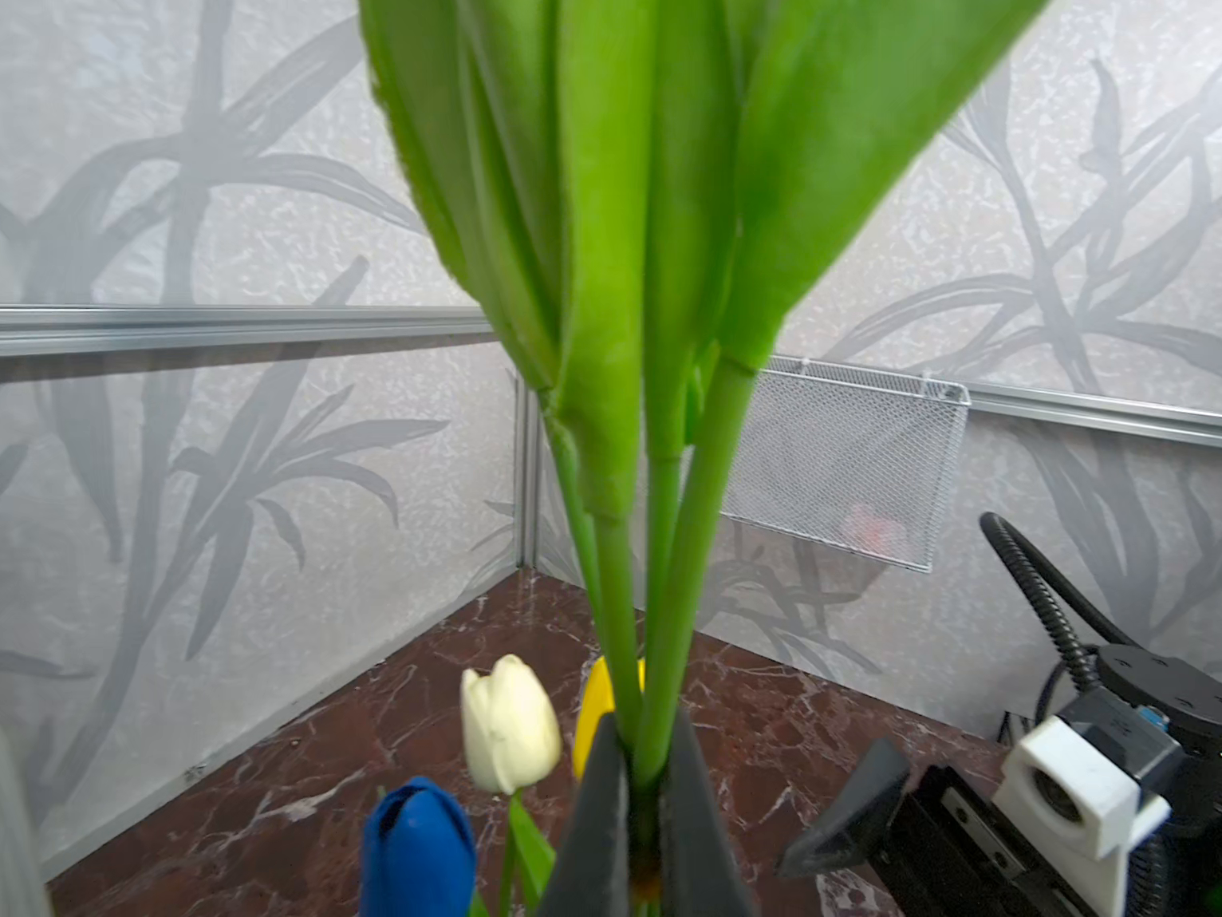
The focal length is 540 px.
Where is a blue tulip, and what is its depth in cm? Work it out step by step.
Location: (420, 845)
Edge pixels: (362, 846), (475, 846)
Apparent size = 475 - 362 = 113 px
Actual size ≈ 3.2 cm
Distance = focal length * actual size / apparent size = 540 * 3.2 / 113 = 15.3 cm
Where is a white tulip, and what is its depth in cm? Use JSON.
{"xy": [510, 725], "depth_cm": 19.2}
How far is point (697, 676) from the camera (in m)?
0.680
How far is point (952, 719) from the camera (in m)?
0.698
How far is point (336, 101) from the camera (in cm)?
54.0
